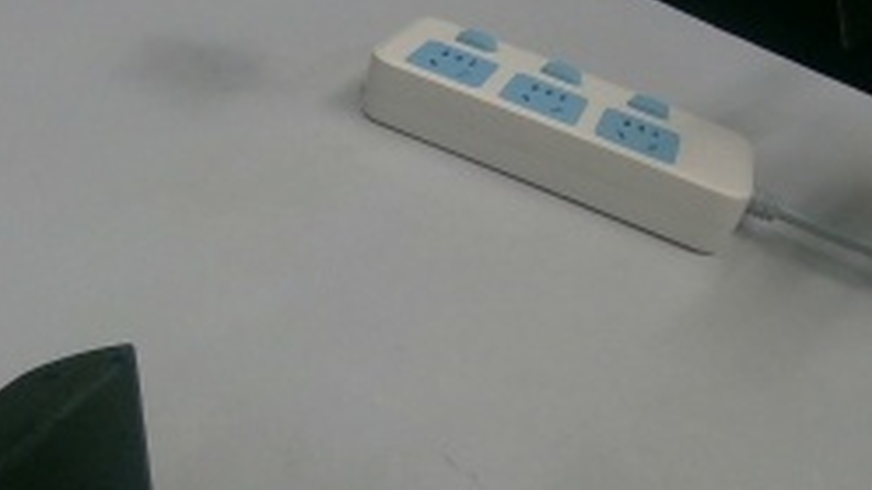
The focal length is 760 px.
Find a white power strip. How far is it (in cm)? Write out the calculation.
Location: (485, 99)
Edge pixels: (373, 53), (747, 202)
Size in pixels = sqrt((747 - 373)^2 + (202 - 53)^2) = 403 px
Real size ≈ 16.3 cm
Distance = focal length * real size / size in pixels = 760 * 16.3 / 403 = 30.7 cm
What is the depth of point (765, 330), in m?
0.281
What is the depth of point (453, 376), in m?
0.225
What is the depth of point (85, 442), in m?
0.076
